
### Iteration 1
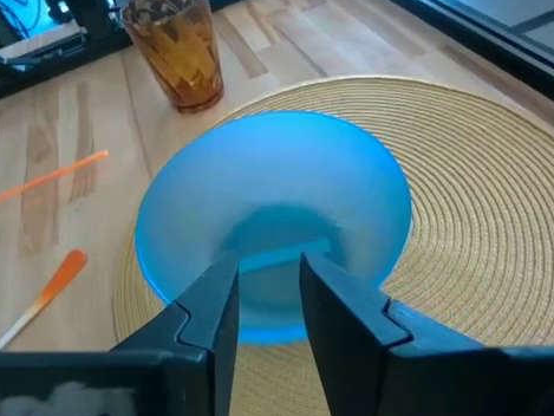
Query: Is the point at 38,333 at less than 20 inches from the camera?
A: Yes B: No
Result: A
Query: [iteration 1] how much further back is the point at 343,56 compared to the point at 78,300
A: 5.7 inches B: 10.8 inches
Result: A

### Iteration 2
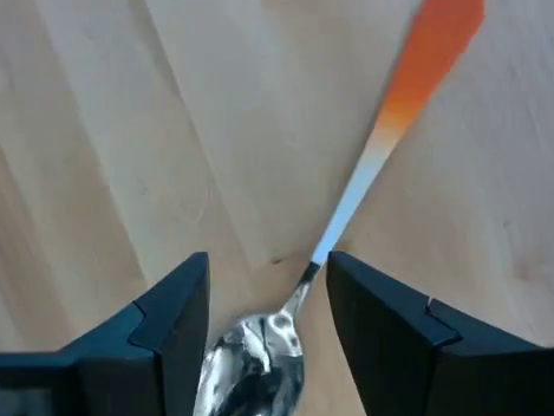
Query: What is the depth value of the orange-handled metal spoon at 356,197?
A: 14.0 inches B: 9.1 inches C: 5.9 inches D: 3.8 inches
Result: C
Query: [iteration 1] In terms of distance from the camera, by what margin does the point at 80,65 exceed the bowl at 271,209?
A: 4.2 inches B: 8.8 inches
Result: B
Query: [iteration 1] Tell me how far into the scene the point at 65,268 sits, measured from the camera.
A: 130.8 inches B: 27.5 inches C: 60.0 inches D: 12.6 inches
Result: D
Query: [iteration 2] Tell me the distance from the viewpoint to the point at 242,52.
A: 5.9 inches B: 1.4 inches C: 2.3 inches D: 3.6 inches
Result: A
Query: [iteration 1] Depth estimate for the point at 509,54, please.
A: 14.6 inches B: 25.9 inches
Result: A
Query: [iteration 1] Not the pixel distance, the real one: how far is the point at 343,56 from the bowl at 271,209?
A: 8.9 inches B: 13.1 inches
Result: A
